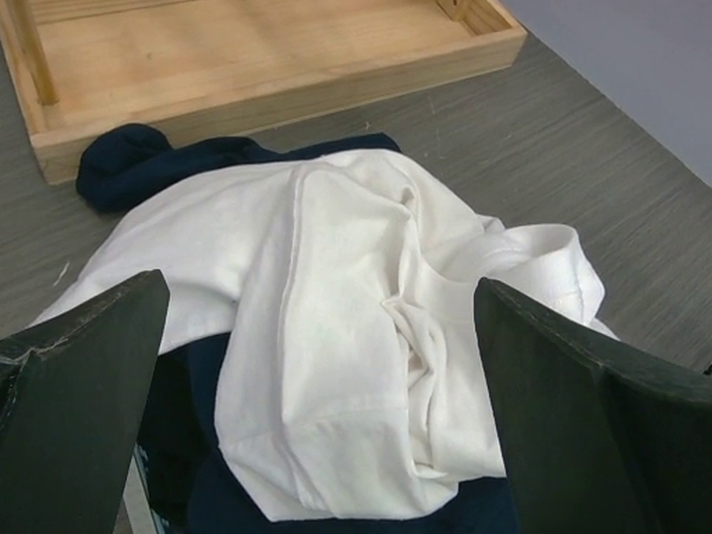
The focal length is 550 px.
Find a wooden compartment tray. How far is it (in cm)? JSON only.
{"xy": [245, 42], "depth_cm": 64.2}
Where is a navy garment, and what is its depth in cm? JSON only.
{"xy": [130, 163], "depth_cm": 46.3}
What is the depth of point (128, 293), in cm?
12.4
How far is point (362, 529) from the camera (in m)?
0.243
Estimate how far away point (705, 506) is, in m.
0.062
